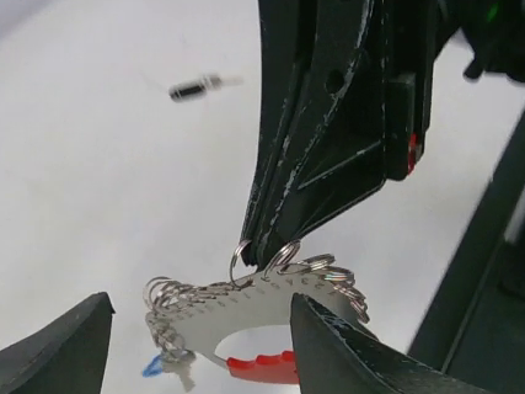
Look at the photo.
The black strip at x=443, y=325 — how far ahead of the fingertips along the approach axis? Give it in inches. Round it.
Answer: 6 in
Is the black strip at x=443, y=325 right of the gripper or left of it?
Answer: right
